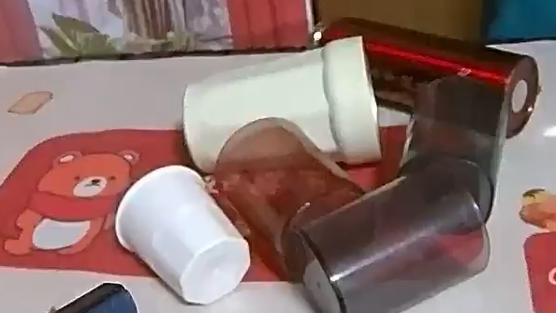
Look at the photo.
Is this statement true or false: the red metallic cup located at (402,57) is not to the left of the small white cup located at (168,218)?
true

Scanning the photo from top to bottom, which of the small white cup located at (168,218) or the red metallic cup located at (402,57) would you reach first?
the red metallic cup

To centre the small white cup located at (168,218) by trimming the frame, which side should I trim, right or left?
right

With x growing to the right, is centre_x minus the red metallic cup located at (402,57)'s x less than zero?
yes

